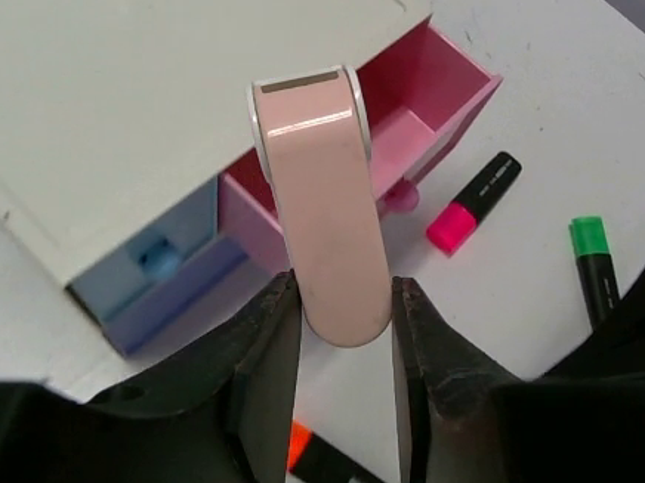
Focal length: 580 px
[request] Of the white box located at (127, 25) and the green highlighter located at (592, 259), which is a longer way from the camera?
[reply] green highlighter
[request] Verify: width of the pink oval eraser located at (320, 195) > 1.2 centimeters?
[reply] yes
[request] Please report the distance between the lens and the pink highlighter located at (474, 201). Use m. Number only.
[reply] 0.446
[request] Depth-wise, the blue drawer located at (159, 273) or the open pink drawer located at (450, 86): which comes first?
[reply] blue drawer
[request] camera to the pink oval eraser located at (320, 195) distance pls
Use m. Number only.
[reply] 0.137
